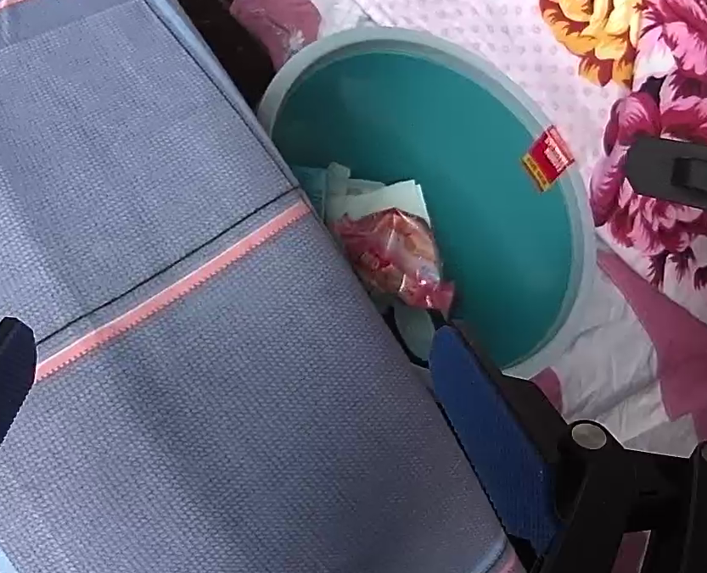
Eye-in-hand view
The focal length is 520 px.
Camera distance of the point at (x=328, y=403)?
(1) 25.5 cm
(2) 17.0 cm
2

Estimate how far from the lens the point at (x=602, y=294) is.
(1) 155.2 cm
(2) 77.8 cm
(3) 39.0 cm
3

What's the z-distance of the point at (x=70, y=120) from the camera?
(1) 1.6 cm
(2) 7.5 cm
(3) 3.5 cm
(4) 16.1 cm
4

Find the depth of the point at (x=289, y=529).
(1) 15.3 cm
(2) 8.7 cm
(3) 26.8 cm
1

Give me the depth of the point at (x=60, y=464).
(1) 13.1 cm
(2) 6.9 cm
(3) 1.9 cm
(4) 3.7 cm
1

Range to the point at (x=266, y=13)?
(1) 17.3 cm
(2) 29.8 cm
(3) 51.4 cm
3

